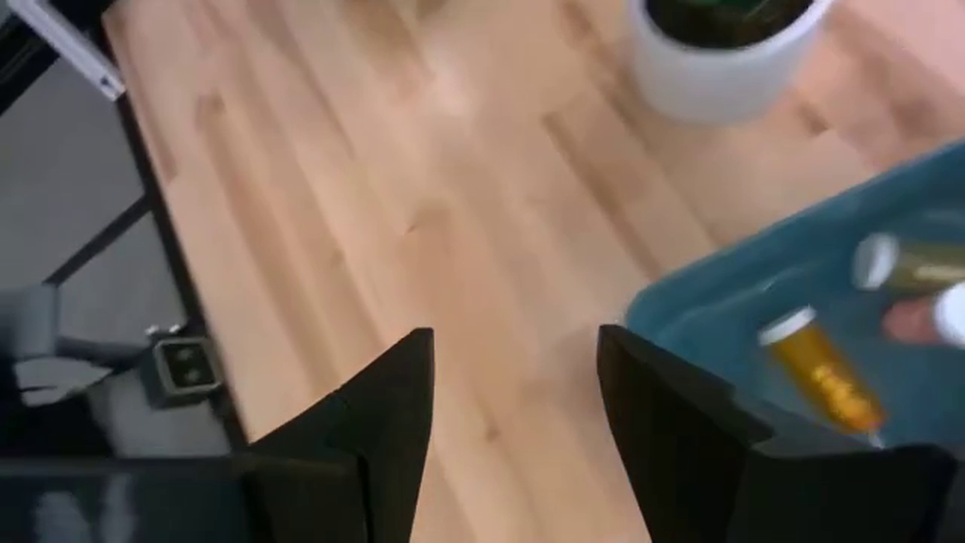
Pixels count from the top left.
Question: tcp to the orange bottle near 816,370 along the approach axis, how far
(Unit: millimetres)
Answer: 120 millimetres

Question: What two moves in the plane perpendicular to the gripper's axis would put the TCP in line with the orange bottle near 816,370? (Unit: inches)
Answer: Right 6.3 inches; down 3.2 inches

